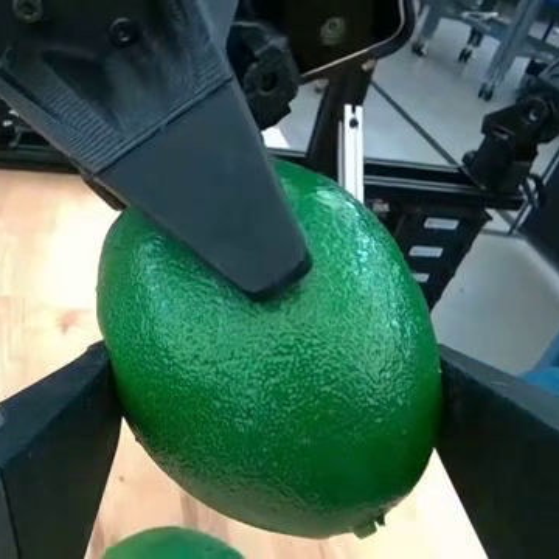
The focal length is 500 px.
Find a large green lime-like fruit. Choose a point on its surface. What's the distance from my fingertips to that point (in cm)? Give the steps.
Where the fingertips would meet: at (267, 372), depth ≈ 11.0 cm
Large green lime-like fruit: at (281, 390), depth ≈ 8.1 cm
Forward = object depth − fingertip depth = 8.1 − 11.0 = -2.9 cm
Right of the fingertips ≈ 0.0 cm
Down from the fingertips ≈ -0.2 cm
Distance = √(forward² + right² + down²) = √((-2.9)² + 0.0² + (-0.2)²) = 2.9 cm
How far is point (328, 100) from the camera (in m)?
0.513
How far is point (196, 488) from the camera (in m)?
0.089
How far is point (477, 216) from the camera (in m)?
0.618
